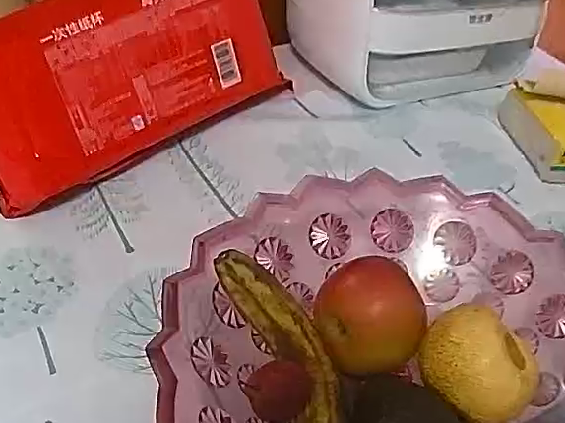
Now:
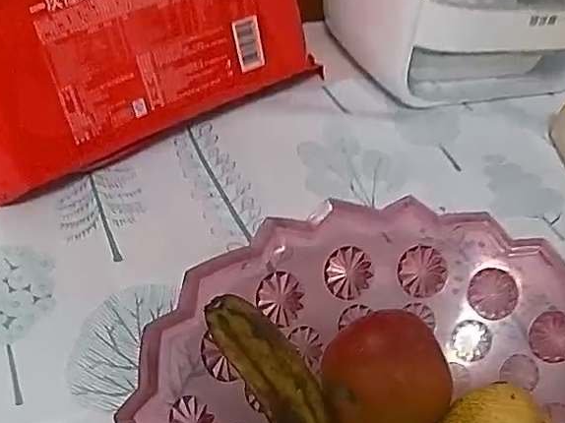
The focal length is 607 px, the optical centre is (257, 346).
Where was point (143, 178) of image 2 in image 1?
[144, 185]
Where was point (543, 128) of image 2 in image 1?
[493, 114]
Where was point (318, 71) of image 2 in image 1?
[288, 85]
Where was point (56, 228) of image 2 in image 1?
[72, 230]
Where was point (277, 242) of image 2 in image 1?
[266, 214]
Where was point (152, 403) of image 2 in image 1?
[175, 339]
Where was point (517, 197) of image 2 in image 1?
[473, 173]
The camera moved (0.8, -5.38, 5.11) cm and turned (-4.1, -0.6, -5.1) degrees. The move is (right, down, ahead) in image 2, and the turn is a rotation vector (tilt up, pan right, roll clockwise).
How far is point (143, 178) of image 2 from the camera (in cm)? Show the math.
In image 1: (144, 185)
Lens distortion: too large to triangulate
Estimated depth ~ 42.3 cm
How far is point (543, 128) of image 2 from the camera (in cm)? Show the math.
In image 1: (493, 114)
Lens distortion: too large to triangulate
Estimated depth ~ 48.6 cm
